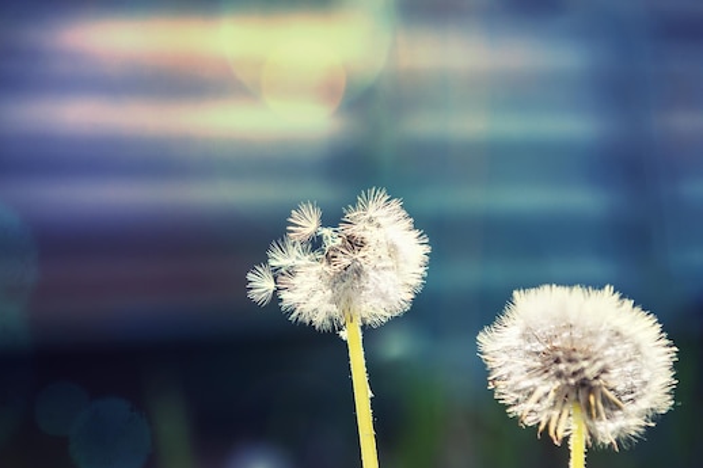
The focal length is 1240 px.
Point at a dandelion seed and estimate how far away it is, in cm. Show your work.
Position in the image: (580, 362)
Edge pixels: (479, 334), (672, 390)
Size in pixels = √((672 - 479)² + (390 - 334)²) = 201 px
Physical size ≈ 4.0 cm
Distance = focal length × physical size / size in pixels = 1240 × 4.0 / 201 = 24.7 cm
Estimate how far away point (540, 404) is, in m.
0.243
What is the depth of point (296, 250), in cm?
26.1
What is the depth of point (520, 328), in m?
0.252
